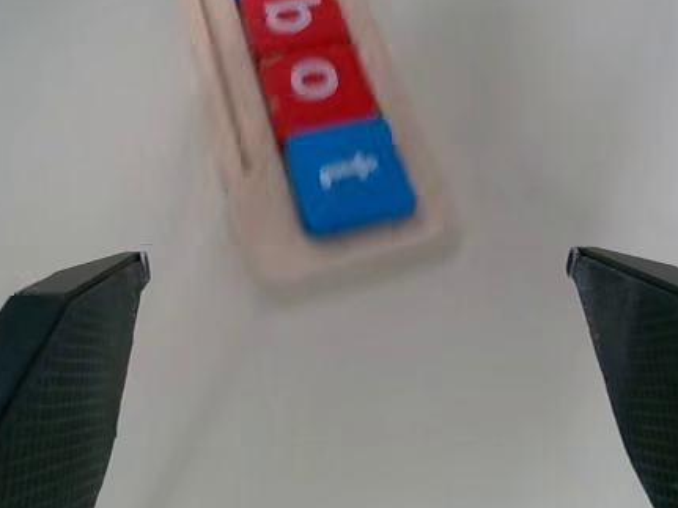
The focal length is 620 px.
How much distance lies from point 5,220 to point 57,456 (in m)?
0.149

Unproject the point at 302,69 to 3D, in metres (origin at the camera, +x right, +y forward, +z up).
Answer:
(-0.011, 0.195, 0.059)

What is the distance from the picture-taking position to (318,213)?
0.577ft

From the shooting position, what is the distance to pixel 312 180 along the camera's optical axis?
0.179 m

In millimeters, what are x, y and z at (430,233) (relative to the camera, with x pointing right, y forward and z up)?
(27, 185, 6)

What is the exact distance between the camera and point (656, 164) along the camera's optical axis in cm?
19.3

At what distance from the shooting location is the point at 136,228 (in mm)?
189

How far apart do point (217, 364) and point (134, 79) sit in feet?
0.341

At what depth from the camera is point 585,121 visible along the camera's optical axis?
0.198 meters

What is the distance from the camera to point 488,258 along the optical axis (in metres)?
0.183

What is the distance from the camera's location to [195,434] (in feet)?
0.553

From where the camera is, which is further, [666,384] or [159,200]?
[159,200]

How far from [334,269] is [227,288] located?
32mm

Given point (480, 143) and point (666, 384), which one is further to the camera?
point (480, 143)

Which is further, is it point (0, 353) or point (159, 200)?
point (159, 200)

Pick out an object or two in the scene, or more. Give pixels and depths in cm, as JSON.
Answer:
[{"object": "wooden tray", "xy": [252, 205], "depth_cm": 18.7}, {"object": "letter blocks", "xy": [299, 43], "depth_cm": 20.0}]

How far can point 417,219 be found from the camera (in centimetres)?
18.6

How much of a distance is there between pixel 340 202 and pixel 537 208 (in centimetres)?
6.1
